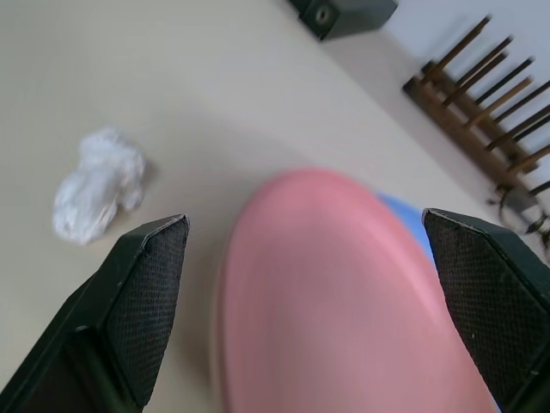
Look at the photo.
in camera coordinates (x right, y down, z forward), what is the position of the white tissue? use cm.
Answer:
(-7.7, -1.1, 15.6)
